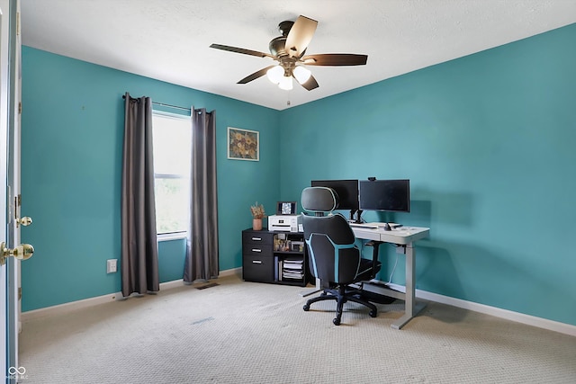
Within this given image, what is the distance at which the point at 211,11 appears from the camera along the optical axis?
2160 mm

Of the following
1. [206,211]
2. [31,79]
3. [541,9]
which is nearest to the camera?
[541,9]

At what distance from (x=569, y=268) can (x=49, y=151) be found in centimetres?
450

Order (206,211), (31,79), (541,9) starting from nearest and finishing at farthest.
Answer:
(541,9) → (31,79) → (206,211)

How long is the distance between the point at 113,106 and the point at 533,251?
4146 millimetres

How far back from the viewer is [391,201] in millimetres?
3125

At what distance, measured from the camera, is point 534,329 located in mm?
2467

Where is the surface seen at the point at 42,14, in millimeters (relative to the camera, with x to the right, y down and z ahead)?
(-1770, -1280, 2193)

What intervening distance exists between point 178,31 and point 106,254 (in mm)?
2262

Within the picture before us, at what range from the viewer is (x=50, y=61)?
2777 millimetres

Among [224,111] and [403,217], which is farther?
[224,111]

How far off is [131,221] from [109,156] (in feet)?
2.32

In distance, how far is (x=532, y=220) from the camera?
2537 millimetres

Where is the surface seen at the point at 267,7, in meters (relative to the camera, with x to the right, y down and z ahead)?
(-0.14, -1.28, 2.11)

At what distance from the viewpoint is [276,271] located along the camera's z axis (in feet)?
12.2

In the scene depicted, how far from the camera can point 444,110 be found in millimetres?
3051

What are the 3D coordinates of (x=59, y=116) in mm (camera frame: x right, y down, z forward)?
(-2125, -704, 2830)

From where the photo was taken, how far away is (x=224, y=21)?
228 centimetres

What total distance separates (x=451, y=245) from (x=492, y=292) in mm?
522

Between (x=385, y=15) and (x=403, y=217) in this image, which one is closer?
(x=385, y=15)

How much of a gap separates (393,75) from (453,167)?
121cm

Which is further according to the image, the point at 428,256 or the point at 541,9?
the point at 428,256

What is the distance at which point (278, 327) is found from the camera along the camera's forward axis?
8.32ft
